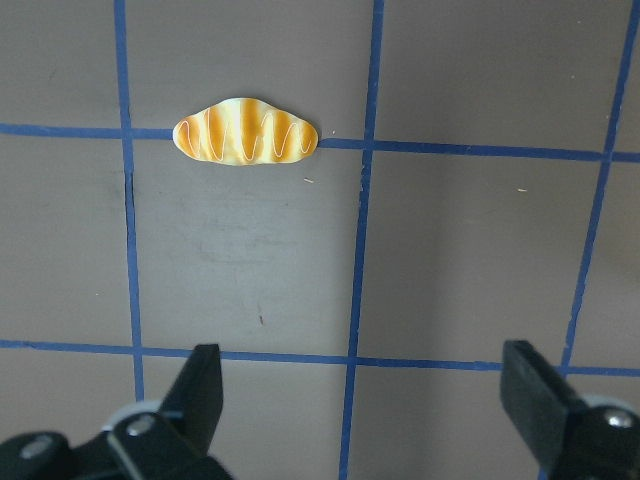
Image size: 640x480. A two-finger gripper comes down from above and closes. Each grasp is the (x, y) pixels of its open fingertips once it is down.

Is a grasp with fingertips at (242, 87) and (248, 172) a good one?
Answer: Yes

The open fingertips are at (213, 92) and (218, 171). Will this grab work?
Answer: Yes

